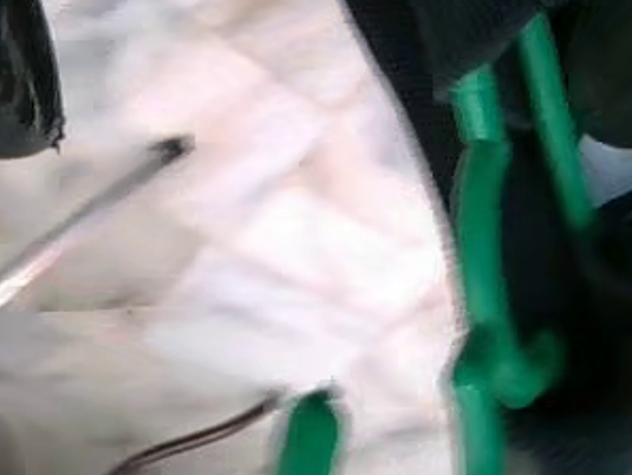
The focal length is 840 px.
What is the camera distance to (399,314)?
1.166 m

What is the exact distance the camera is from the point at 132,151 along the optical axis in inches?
40.90

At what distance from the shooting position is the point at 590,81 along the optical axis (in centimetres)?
9.2

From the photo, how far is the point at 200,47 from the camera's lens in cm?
94.7

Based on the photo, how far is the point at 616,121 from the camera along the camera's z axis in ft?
0.310

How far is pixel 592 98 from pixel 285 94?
35.95 inches

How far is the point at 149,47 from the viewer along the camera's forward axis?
948 mm

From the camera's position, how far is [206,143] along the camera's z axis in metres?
1.025

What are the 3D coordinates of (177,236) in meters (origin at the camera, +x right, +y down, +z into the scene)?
(-0.187, -0.002, 1.117)

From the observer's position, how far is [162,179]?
106.1 centimetres

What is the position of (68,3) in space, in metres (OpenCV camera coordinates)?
(-0.280, -0.265, 0.922)

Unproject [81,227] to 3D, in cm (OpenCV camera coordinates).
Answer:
(-27.4, -1.2, 96.6)

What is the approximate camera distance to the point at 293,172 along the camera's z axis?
1.056m
